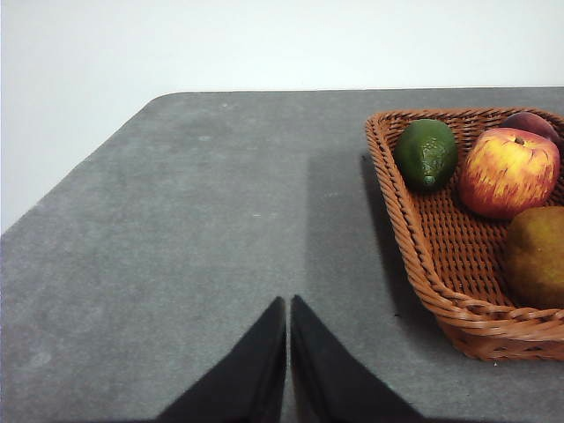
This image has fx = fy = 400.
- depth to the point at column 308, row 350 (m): 0.089
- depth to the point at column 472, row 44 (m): 0.664
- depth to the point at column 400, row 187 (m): 0.296
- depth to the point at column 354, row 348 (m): 0.247
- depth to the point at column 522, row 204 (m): 0.306
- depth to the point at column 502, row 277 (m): 0.281
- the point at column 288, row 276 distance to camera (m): 0.304
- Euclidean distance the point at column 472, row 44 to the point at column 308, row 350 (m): 0.718
